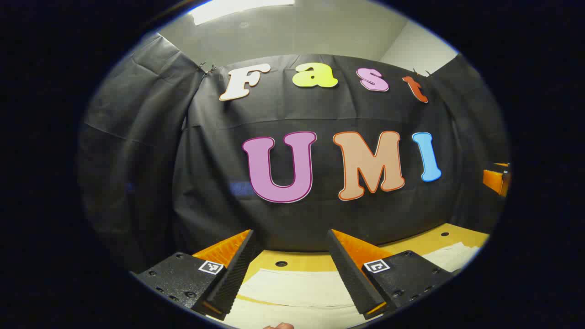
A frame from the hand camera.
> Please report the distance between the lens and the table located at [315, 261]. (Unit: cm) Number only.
53.9
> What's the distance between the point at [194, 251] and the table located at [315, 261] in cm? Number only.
65.2
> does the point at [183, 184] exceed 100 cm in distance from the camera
no
